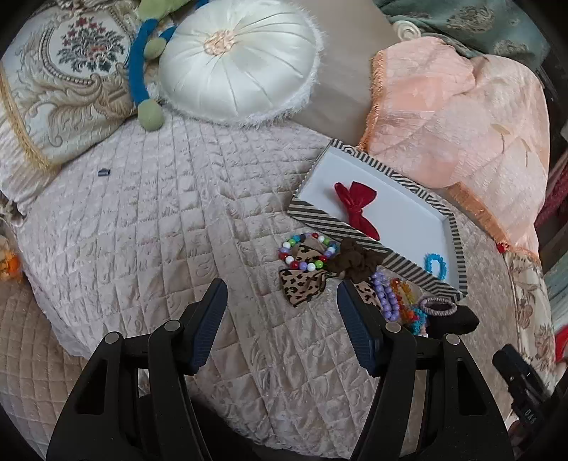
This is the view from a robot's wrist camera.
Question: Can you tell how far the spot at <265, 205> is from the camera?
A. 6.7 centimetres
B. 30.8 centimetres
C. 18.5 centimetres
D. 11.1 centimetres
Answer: B. 30.8 centimetres

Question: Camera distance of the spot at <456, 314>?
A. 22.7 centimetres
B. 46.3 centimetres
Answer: A. 22.7 centimetres

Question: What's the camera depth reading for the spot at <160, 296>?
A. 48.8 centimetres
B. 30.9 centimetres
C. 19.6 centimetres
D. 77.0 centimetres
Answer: C. 19.6 centimetres

